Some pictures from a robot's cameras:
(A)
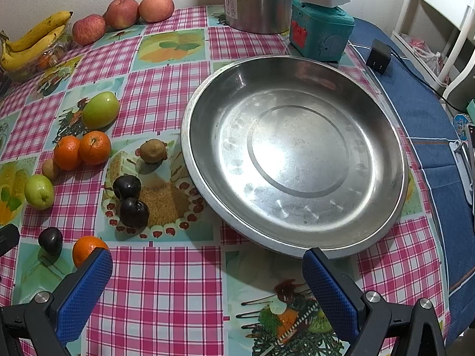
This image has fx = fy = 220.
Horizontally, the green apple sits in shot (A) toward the left.
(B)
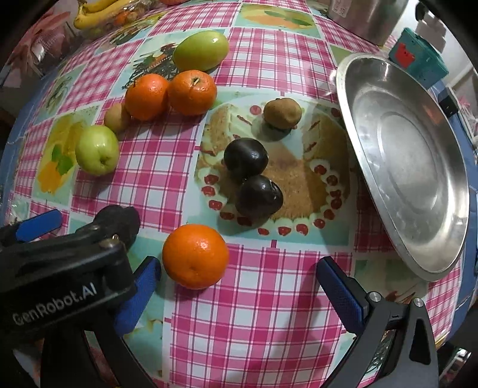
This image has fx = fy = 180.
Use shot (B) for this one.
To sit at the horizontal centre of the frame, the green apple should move right.
